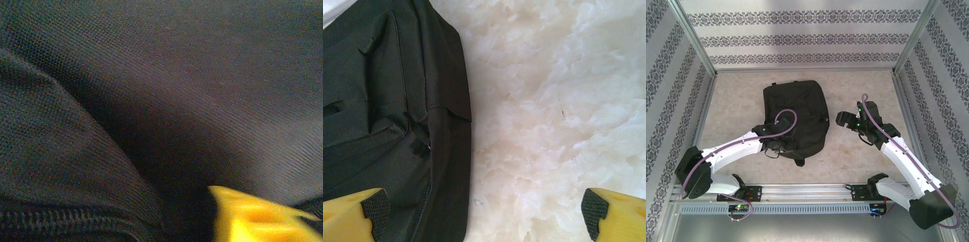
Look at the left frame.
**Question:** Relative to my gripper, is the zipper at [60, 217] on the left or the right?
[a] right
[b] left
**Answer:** b

